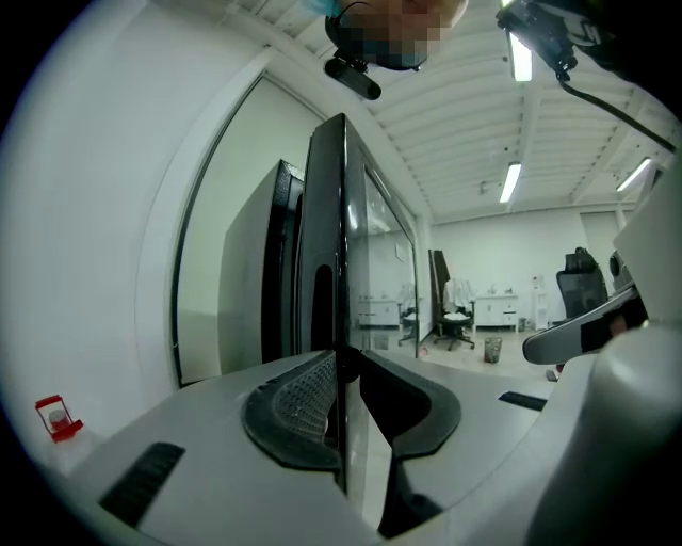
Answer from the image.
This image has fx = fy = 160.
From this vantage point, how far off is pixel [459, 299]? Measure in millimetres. 2524
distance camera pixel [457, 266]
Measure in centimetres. 333
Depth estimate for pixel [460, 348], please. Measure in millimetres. 2084
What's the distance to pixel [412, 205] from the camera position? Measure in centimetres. 324
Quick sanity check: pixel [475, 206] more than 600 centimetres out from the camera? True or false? false
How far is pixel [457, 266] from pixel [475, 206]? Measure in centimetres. 166
